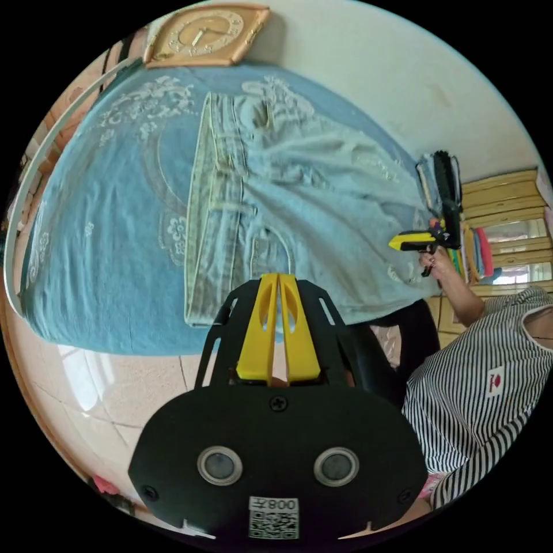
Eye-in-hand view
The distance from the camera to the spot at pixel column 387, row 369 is 447 mm.
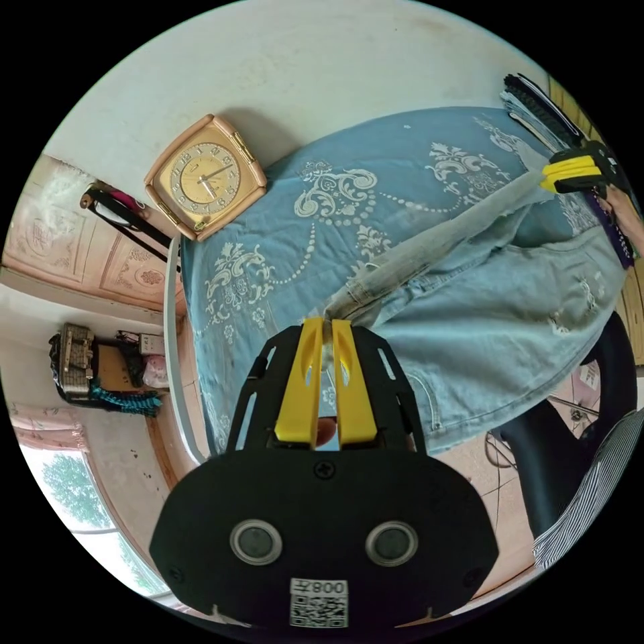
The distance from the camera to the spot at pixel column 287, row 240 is 587 mm.
